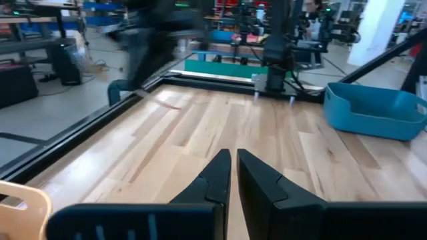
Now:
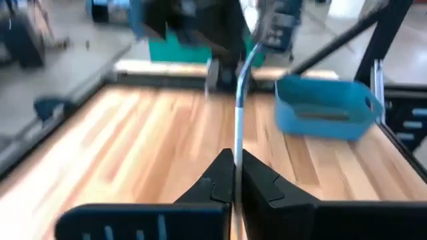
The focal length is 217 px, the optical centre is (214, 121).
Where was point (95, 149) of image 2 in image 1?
[163, 124]
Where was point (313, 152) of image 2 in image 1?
[368, 145]
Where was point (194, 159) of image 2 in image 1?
[256, 140]
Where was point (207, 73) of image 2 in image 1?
[255, 80]
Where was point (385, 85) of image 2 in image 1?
out of view
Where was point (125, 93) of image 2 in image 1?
[181, 90]
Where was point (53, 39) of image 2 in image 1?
[91, 65]
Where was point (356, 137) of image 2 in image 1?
[409, 138]
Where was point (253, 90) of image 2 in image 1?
[299, 97]
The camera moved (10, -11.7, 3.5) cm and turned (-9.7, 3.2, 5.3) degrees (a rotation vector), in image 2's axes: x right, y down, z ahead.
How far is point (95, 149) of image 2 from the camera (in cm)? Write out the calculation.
In image 1: (163, 124)
Lens distortion: small
Without the rotation = (163, 124) rotated by (9.7, -3.2, -5.3) degrees = (148, 92)
Shift in y = 92 - 149 = -57 px
Pixels from centre = 92 - 121 = -29 px
Depth = (focal length × move down - pixels from centre × move ahead) / shift = (217 × (-11.7) - (-29) × 3.5) / (-57) = (-2538.9 - (-101.5)) / (-57) = -2437.4 / (-57) = 42.8 cm
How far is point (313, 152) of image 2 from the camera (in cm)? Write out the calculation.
In image 1: (368, 145)
Lens distortion: small
Without the rotation = (368, 145) rotated by (9.7, -3.2, -5.3) degrees = (350, 95)
Shift in y = 95 - 152 = -57 px
Pixels from centre = 95 - 121 = -26 px
Depth = (focal length × move down - pixels from centre × move ahead) / shift = (217 × (-11.7) - (-26) × 3.5) / (-57) = (-2538.9 - (-91)) / (-57) = -2447.9 / (-57) = 42.9 cm
